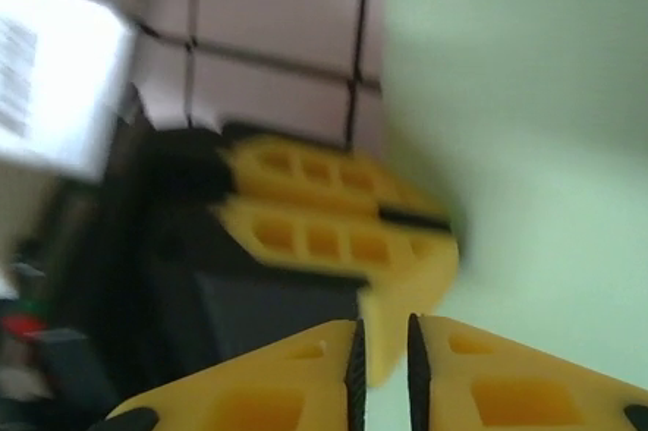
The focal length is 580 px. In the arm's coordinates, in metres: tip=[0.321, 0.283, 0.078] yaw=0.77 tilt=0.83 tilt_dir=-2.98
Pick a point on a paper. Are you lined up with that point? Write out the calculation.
Paper: at (581, 98)
Spot straight below the gripper: (570, 264)
Error right in the picture: about 0.004 m
Error up in the picture: about 0.040 m
Picture right, in the arm's axes = (cos(yaw), sin(yaw)) = (cos(0.77), sin(0.77)) = (0.718, 0.696)
Picture up, in the arm's axes = (-sin(yaw), cos(yaw)) = (-0.696, 0.718)
Move = error right * picture right + error up * picture up = 0.004 * (0.718, 0.696) + 0.040 * (-0.696, 0.718) = (-0.025, 0.032) m
Target = tip + move = (0.321, 0.283) + (-0.025, 0.032) = (0.296, 0.315) m
Distance to move = sqrt((-0.025)^2 + 0.032^2) = 0.041 m
Lined up (within 0.02 m)? 0.041 >= 0.02, so no
